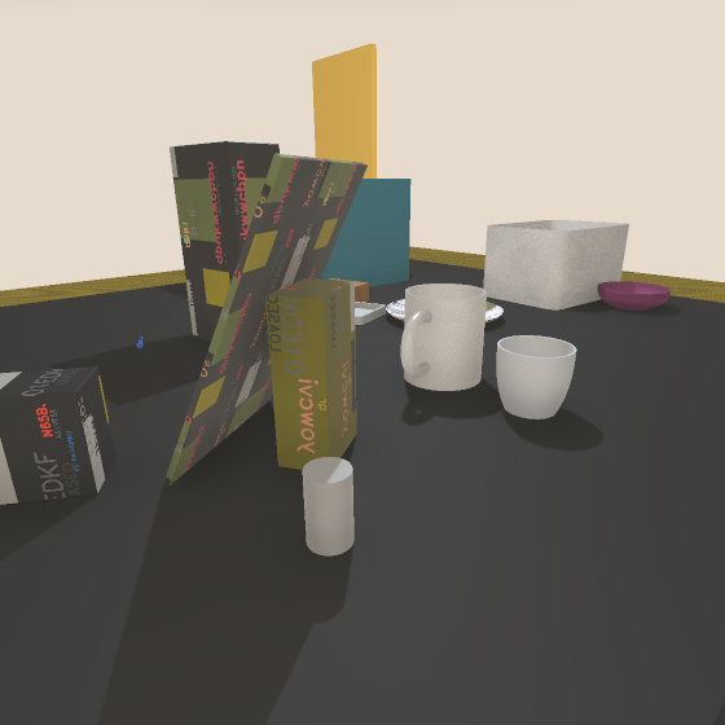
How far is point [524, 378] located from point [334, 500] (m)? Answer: 0.187 metres
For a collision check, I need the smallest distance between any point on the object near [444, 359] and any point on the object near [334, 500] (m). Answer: 0.156 metres
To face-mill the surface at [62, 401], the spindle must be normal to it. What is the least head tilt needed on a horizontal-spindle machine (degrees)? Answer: 0°
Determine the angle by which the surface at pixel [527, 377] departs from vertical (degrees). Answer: 4°
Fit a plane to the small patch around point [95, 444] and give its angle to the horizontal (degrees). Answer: 90°
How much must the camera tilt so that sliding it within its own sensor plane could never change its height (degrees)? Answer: 71°
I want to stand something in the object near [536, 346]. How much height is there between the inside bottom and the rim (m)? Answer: 0.041 metres
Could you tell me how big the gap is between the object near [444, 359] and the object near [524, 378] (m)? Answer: 0.028 metres
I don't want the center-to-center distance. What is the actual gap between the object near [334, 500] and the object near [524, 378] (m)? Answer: 0.168 metres
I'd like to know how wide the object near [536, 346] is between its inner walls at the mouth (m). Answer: 0.051 metres
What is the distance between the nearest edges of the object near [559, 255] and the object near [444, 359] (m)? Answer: 0.271 metres
